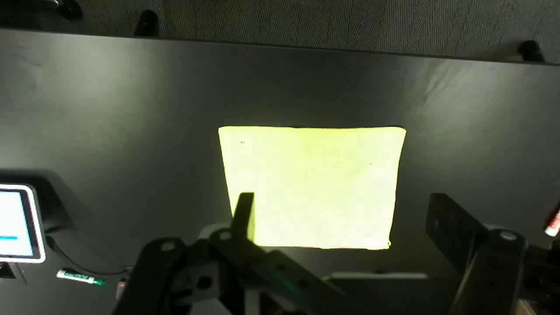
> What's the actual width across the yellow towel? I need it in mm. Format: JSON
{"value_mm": 360}
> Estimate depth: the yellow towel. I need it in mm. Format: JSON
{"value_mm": 671}
